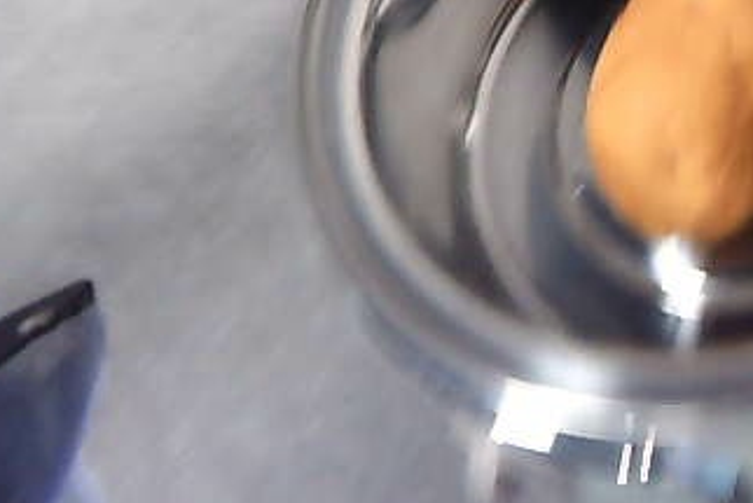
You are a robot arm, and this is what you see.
- the potato offset left or right of the fingertips: Right: 63 mm.
- approach-axis distance from fingertips to the potato: 165 mm.
